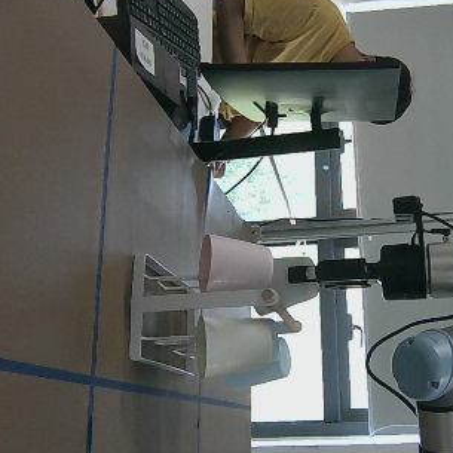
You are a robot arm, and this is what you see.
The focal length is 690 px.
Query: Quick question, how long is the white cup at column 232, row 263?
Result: Approximately 9 cm
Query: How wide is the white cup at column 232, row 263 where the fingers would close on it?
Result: Approximately 6 cm
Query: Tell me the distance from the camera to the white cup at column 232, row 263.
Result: Approximately 85 cm
